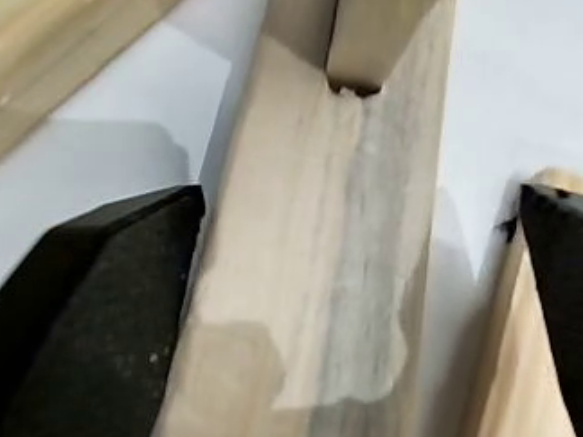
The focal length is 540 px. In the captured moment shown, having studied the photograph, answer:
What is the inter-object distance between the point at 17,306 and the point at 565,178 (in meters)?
0.103

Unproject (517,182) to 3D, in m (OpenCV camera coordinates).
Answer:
(0.050, -0.008, 0.115)

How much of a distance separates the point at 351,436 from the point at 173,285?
3.8cm

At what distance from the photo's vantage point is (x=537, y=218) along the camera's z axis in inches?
3.64

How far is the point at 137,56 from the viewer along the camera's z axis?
12.5 cm

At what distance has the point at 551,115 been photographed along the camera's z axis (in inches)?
4.64

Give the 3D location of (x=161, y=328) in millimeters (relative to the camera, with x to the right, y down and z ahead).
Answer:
(-20, 17, 94)

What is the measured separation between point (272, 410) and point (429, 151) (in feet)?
0.162

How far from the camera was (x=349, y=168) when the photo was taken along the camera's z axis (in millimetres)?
95

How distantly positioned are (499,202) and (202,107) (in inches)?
2.70

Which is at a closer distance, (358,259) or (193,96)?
(358,259)

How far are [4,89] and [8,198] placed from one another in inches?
0.86

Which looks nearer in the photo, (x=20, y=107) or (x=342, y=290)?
(x=342, y=290)

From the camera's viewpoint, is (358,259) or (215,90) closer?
(358,259)

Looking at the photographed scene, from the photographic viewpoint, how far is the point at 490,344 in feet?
0.346

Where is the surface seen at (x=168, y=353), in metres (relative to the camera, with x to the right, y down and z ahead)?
(-0.020, 0.022, 0.096)

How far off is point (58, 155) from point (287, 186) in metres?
0.053

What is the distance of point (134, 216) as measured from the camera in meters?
0.088

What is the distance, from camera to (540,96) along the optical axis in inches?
4.70

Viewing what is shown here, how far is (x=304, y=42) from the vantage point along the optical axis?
0.330ft

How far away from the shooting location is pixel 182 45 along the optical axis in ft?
0.414
